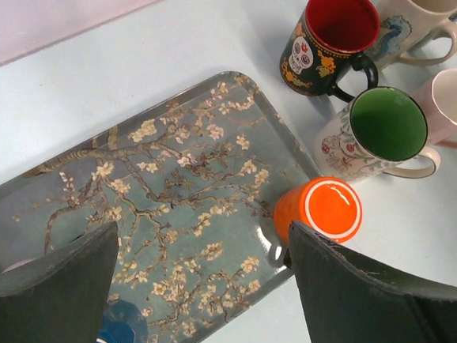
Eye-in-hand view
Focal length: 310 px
> If the camera turned away from the orange mug at pixel (324,203) by mistake, from which edge of the view would the orange mug at pixel (324,203) leave, right or left?
Right
> If this photo were rotated 90 degrees counterclockwise, would the white mug at pixel (406,20) be above or below the orange mug at pixel (324,203)?
Above
> If I draw an arrow from the gripper to the white mug at pixel (406,20), does it point right or left?
Right
